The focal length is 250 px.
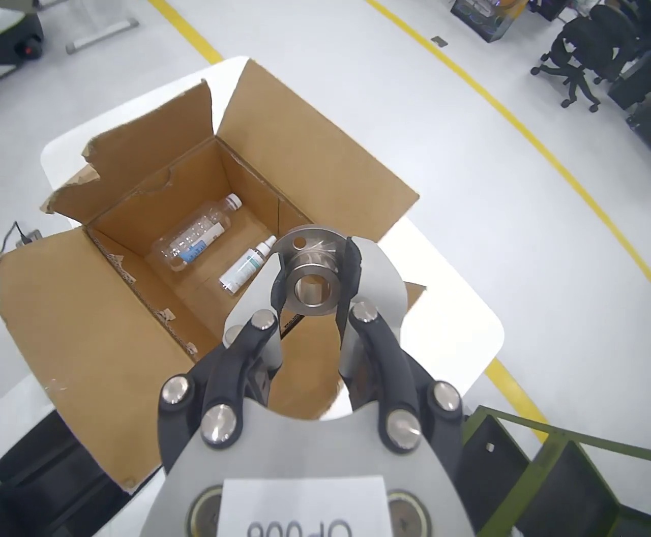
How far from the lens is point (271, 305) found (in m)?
0.098

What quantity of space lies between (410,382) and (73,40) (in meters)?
2.464

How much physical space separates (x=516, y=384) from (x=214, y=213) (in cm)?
150.2

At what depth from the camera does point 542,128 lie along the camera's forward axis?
1619 millimetres

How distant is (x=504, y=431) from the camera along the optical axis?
0.891m

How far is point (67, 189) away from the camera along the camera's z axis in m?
0.241

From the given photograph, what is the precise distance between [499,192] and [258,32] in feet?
6.064

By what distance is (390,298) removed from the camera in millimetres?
95

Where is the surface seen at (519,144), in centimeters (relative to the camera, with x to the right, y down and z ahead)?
(140.0, -79.5, 153.6)

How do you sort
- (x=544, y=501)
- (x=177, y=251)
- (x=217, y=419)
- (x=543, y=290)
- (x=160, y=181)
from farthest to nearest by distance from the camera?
(x=543, y=290) → (x=544, y=501) → (x=177, y=251) → (x=160, y=181) → (x=217, y=419)

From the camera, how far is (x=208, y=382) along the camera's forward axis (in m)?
0.070

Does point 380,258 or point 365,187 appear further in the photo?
point 365,187

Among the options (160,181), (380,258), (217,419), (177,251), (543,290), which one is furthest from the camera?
(543,290)

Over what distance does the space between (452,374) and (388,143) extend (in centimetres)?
130.3

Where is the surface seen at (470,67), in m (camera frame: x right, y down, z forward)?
(1.194, -1.463, 1.696)

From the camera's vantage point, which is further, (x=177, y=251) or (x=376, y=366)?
(x=177, y=251)

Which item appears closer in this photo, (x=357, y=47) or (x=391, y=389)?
(x=391, y=389)

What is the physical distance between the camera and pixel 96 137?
233 mm

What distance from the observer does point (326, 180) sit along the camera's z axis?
333 millimetres

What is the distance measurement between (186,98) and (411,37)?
2.258 metres

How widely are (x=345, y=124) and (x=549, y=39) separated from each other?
104.36 inches

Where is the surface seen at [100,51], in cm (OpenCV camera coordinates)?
(-128.3, -128.6, 134.7)

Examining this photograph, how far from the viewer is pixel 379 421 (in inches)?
2.30
